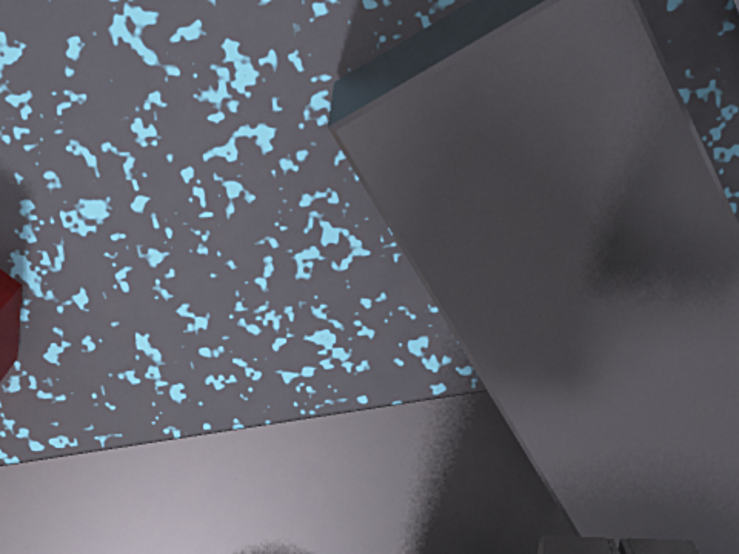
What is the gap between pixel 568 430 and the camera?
0.16 metres

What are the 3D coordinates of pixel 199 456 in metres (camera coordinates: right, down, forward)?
(-0.040, 0.042, 0.210)

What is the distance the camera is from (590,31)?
135 millimetres

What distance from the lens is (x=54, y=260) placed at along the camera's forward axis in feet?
0.62

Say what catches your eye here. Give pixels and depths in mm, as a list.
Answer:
- block (593, 271): 151 mm

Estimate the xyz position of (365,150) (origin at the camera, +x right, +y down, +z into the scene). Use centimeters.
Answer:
(-0.1, -2.0, 14.2)

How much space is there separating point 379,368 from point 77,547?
0.294ft

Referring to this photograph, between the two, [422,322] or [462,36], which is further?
[422,322]

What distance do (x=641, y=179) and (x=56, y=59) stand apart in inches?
4.38

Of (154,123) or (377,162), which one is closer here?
(377,162)

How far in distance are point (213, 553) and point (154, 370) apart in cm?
5.2

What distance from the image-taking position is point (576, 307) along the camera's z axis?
0.502 feet

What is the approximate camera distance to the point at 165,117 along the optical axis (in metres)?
0.18

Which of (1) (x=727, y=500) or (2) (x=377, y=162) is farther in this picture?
(1) (x=727, y=500)

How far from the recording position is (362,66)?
0.564 ft

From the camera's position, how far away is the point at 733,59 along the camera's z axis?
17.5 cm

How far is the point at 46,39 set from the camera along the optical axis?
17.2cm

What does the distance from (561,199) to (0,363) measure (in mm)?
120
